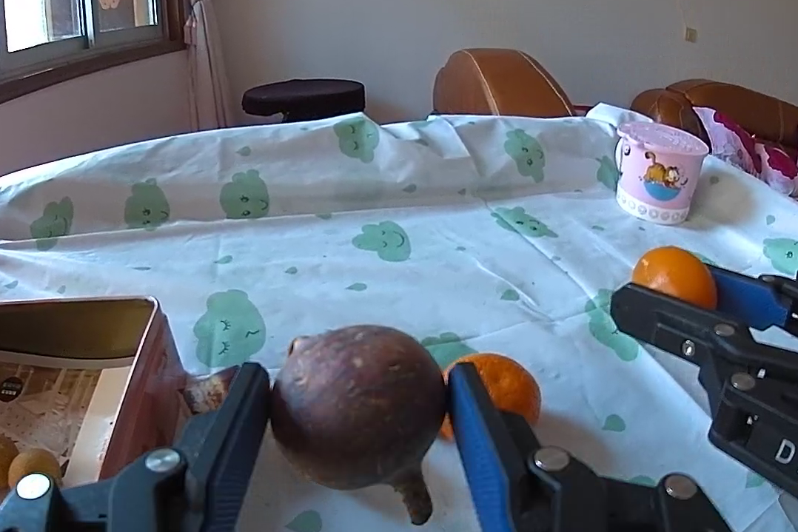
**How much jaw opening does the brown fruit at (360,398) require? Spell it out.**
forty-two millimetres

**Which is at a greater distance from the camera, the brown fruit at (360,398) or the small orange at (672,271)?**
the small orange

